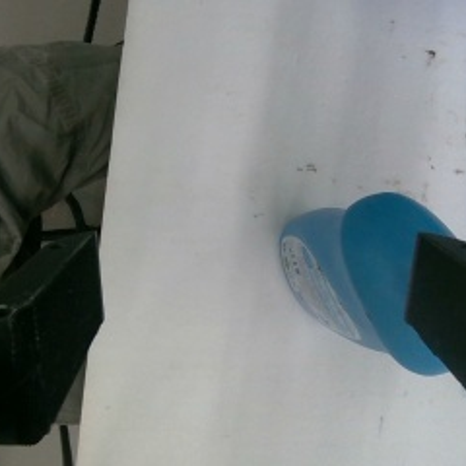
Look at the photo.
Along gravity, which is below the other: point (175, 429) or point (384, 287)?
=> Point (175, 429) is lower.
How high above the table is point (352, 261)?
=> It's 15.0 centimeters up.
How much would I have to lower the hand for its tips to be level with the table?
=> The tips are 22.1 centimeters up.
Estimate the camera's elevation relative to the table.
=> The camera is at 33.3 centimeters.
